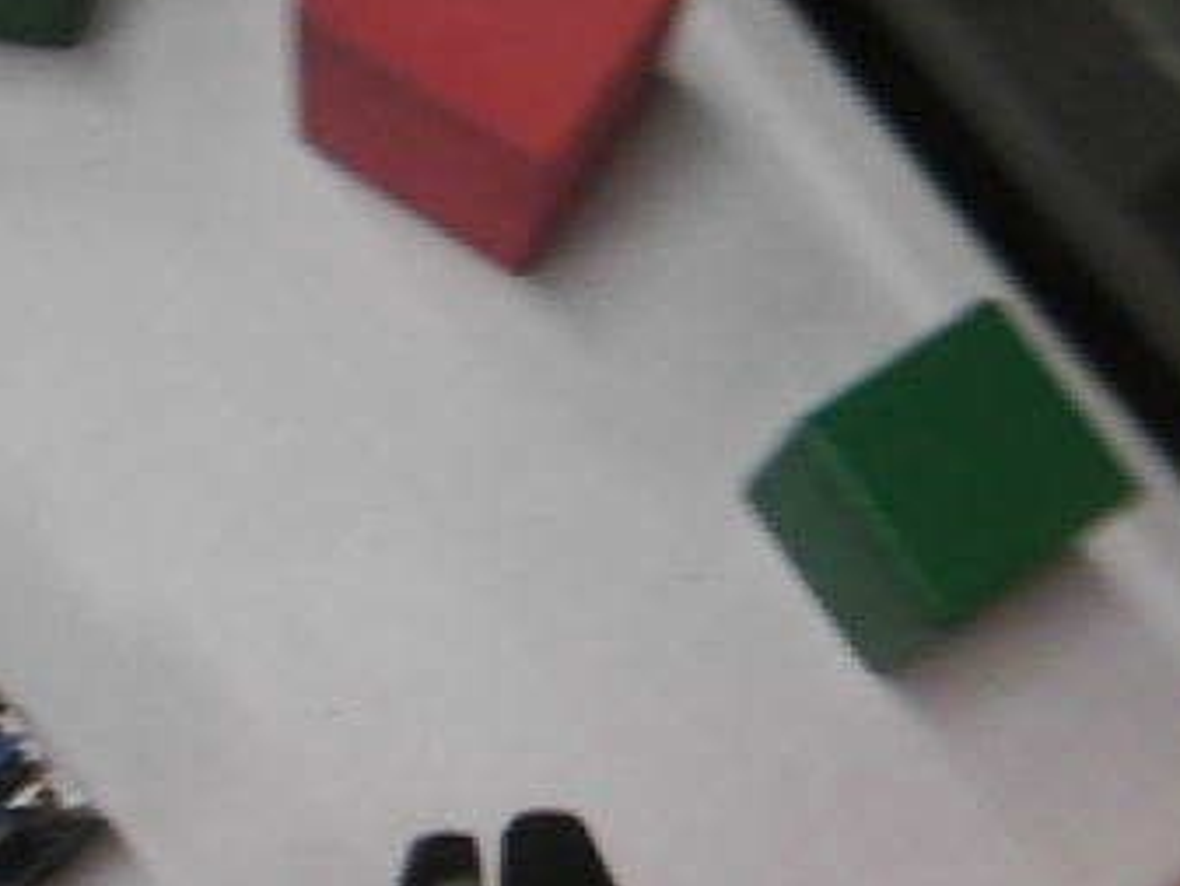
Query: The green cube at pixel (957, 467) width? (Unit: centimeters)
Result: Approximately 6 centimeters
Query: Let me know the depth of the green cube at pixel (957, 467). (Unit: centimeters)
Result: Approximately 32 centimeters
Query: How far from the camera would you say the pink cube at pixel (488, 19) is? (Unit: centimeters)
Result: Approximately 33 centimeters
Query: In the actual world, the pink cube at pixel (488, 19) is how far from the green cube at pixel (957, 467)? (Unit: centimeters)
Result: Approximately 12 centimeters
